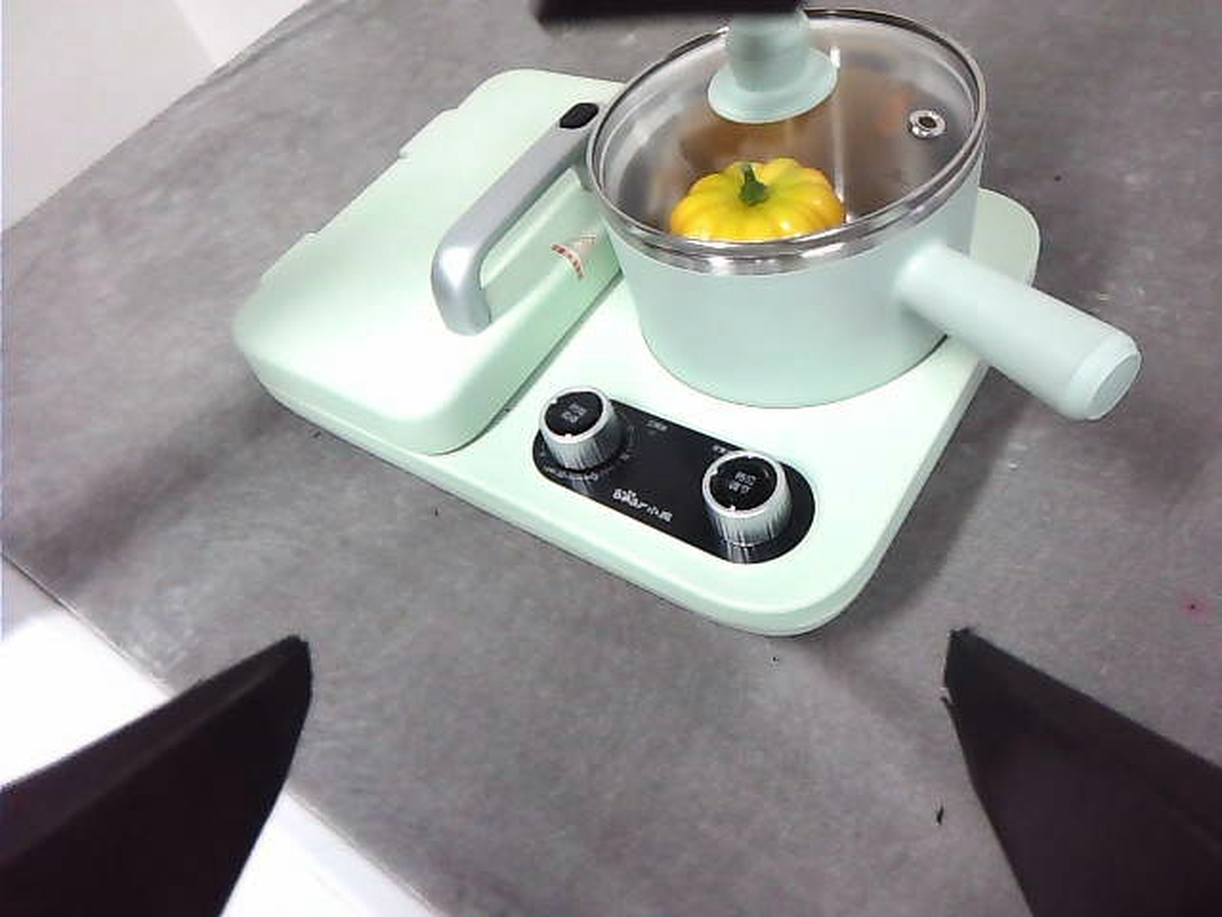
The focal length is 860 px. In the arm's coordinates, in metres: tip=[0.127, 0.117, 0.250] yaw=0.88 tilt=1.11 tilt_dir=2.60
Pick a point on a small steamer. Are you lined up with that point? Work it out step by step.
Small steamer: pixel (804, 321)
Going straight down, the gripper lands: below the picture
Offset right in the picture ≈ 0.034 m
Offset up in the picture ≈ 0.198 m
Picture right, in the arm's axes = (cos(yaw), sin(yaw)) = (cos(0.88), sin(0.88)) = (0.637, 0.771)
Picture up, in the arm's axes = (-sin(yaw), cos(yaw)) = (-0.771, 0.637)
Move = offset right · picture right + offset up · picture up = 0.034 · (0.637, 0.771) + 0.198 · (-0.771, 0.637) = (-0.131, 0.152) m
New position = tip + move = (0.127, 0.117) + (-0.131, 0.152) = (-0.004, 0.269) m
Distance to move = √((-0.131)² + 0.152²) = 0.201 m
Lined up (within 0.02 m)? 0.201 ≥ 0.02, so no
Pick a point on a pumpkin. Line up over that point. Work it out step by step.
Pumpkin: pixel (757, 199)
Going straight down, the gripper lands: below the picture
Offset right in the picture ≈ 0.025 m
Offset up in the picture ≈ 0.277 m
Picture right, in the arm's axes = (cos(yaw), sin(yaw)) = (cos(0.88), sin(0.88)) = (0.637, 0.771)
Picture up, in the arm's axes = (-sin(yaw), cos(yaw)) = (-0.771, 0.637)
Move = offset right · picture right + offset up · picture up = 0.025 · (0.637, 0.771) + 0.277 · (-0.771, 0.637) = (-0.198, 0.196) m
New position = tip + move = (0.127, 0.117) + (-0.198, 0.196) = (-0.071, 0.313) m
Distance to move = √((-0.198)² + 0.196²) = 0.279 m
Lined up already (within 0.02 m)? 0.279 ≥ 0.02, so no
